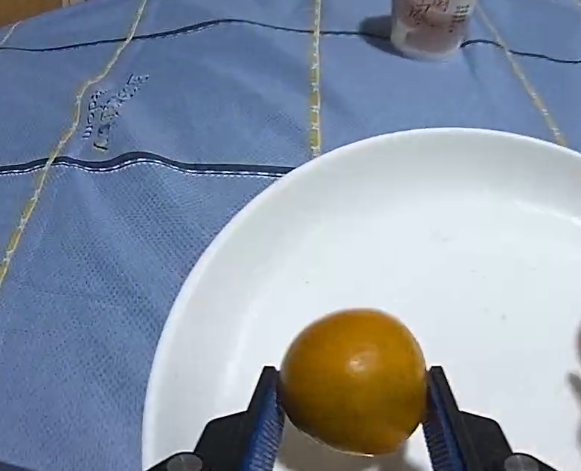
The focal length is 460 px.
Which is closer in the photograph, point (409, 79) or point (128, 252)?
point (128, 252)

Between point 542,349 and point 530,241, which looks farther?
point 530,241

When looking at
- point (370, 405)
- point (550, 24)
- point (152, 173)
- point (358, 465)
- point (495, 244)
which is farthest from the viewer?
point (550, 24)

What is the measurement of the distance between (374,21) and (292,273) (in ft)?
0.891

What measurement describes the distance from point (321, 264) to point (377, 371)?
7.9 centimetres

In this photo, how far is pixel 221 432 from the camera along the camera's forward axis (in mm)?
86

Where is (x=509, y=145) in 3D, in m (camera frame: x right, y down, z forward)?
(0.100, -0.044, 0.192)

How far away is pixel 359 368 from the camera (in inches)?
3.68

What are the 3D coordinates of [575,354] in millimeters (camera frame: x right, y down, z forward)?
(113, 47, 153)

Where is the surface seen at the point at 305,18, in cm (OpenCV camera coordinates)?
(0.8, -17.7, 34.5)

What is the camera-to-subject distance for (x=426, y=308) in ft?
0.550

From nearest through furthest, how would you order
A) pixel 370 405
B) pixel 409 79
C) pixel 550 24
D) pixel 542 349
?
pixel 370 405 < pixel 542 349 < pixel 409 79 < pixel 550 24

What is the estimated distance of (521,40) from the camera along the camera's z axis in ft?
1.117

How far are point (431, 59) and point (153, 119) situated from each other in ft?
0.648

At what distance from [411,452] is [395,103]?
208 millimetres

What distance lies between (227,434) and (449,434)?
0.147 feet

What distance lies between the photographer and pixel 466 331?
0.531 ft

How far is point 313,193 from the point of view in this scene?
0.173m

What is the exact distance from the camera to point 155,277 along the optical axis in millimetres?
188

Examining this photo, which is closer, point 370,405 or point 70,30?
point 370,405

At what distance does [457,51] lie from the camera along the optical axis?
311mm

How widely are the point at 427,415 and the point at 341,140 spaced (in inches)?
6.89

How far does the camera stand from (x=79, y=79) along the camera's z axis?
301 mm
